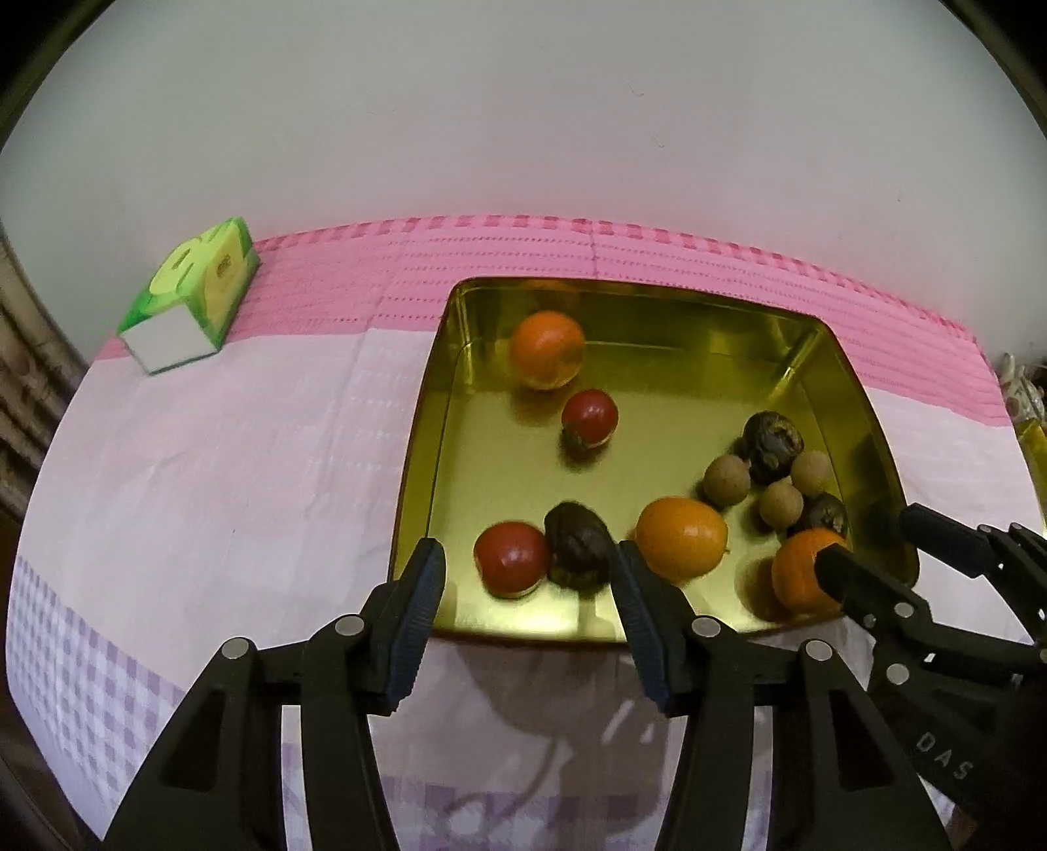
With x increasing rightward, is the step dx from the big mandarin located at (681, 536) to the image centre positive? No.
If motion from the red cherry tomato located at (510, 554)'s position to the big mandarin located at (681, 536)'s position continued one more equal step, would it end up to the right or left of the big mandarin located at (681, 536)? Right.
